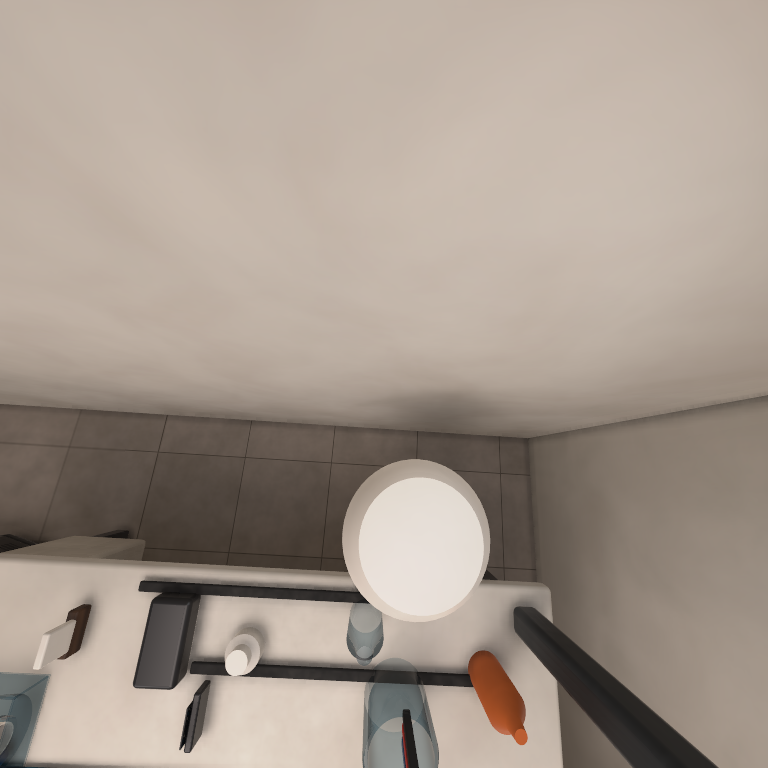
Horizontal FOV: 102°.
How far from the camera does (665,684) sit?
3.085 feet

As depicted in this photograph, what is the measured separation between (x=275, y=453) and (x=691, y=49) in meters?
1.91

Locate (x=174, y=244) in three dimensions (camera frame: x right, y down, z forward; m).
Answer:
(-0.232, -0.154, 0.339)

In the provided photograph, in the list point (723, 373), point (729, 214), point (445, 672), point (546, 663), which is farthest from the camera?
point (445, 672)

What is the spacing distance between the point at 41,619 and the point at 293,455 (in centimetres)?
104.9

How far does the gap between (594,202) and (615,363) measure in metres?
0.46

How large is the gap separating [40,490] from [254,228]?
2371 mm

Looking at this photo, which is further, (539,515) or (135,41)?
(539,515)

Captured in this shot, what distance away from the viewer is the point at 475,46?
6.56 inches

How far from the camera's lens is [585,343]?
20.55 inches

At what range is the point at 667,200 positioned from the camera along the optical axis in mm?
250

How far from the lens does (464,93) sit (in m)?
0.19

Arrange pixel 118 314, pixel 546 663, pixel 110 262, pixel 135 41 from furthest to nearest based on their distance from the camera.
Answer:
1. pixel 546 663
2. pixel 118 314
3. pixel 110 262
4. pixel 135 41

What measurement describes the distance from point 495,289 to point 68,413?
247.5cm

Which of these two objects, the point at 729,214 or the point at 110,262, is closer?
the point at 729,214

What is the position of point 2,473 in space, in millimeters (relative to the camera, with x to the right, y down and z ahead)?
(-2130, 500, 1712)

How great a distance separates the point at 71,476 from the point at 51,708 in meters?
1.24

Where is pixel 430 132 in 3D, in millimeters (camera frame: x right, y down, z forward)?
(32, -173, 211)

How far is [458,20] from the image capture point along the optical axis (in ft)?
0.52

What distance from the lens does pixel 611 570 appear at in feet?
3.86

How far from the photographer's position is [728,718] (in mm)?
776

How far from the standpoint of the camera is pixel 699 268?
0.33m

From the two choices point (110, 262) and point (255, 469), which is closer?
point (110, 262)
